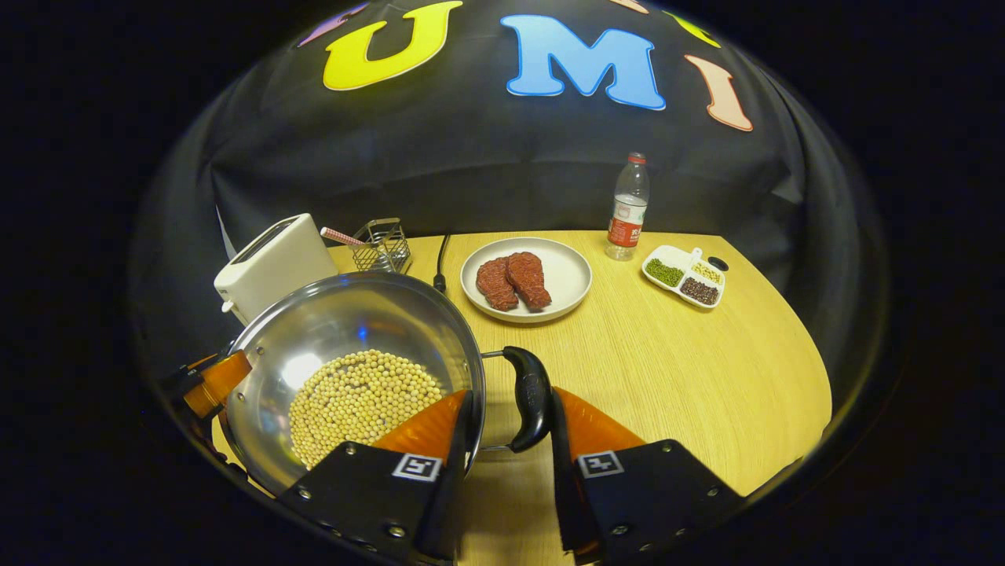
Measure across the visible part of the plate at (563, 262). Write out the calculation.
Actual size ≈ 20.5 cm
Opposite edges: (461, 280), (591, 280)
Size in pixels = 591 - 461 = 130 px
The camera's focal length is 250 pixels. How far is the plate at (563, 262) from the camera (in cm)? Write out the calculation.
Distance from the camera = focal length * actual size / size in pixels = 250 * 20.5 / 130 = 39.4 cm
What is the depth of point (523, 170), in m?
0.455
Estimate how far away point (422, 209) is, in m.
0.505
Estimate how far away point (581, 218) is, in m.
0.524
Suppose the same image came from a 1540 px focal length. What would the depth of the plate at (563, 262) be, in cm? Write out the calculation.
Distance from the camera = focal length * actual size / size in pixels = 1540 * 20.5 / 130 = 242.8 cm
